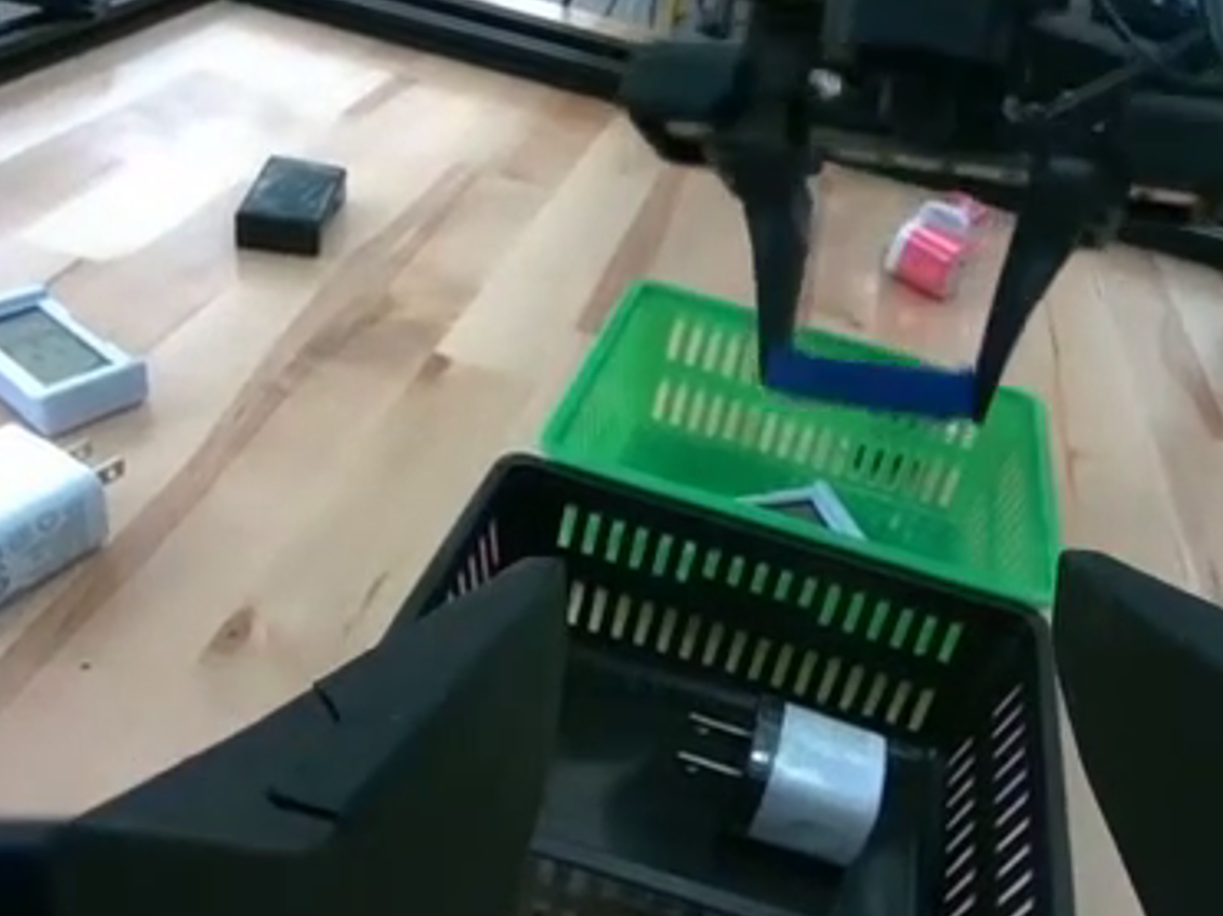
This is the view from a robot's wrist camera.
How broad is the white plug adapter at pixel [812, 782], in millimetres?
28 mm.
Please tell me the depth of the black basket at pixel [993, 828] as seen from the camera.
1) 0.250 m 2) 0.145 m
1) 0.250 m
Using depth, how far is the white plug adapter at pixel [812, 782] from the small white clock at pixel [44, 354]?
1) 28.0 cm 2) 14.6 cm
1) 28.0 cm
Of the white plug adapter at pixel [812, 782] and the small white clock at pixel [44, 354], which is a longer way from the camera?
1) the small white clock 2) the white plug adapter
1) the small white clock
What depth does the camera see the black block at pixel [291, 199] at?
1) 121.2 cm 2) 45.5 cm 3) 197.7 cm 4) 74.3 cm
2) 45.5 cm
